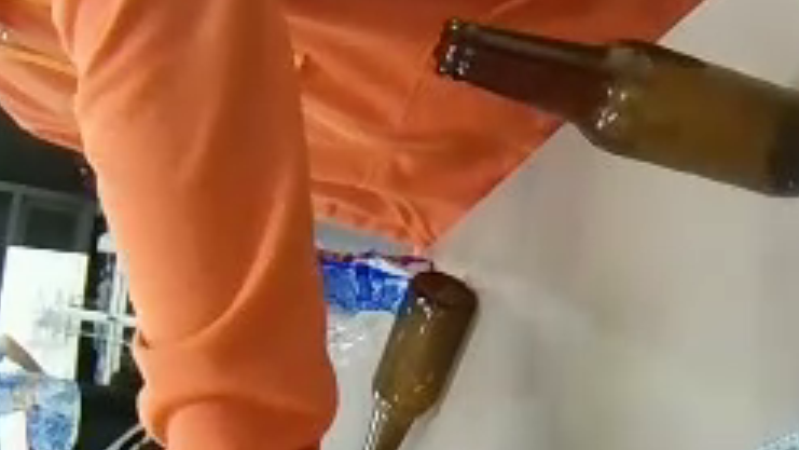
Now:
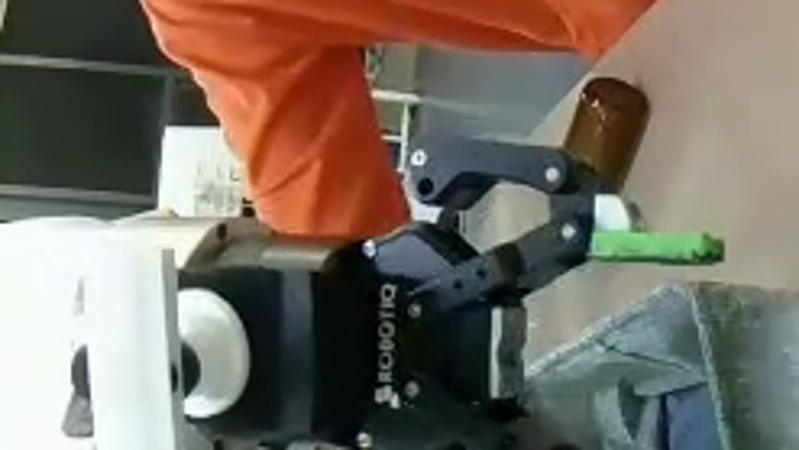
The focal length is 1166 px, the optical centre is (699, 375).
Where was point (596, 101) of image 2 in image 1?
[422, 299]
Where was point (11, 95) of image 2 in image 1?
out of view
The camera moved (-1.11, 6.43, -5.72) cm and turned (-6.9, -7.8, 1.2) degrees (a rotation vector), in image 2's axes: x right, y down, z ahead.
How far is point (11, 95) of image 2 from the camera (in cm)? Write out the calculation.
Same point in image 1: out of view, so can't triangulate
Depth ≈ 615.1 cm
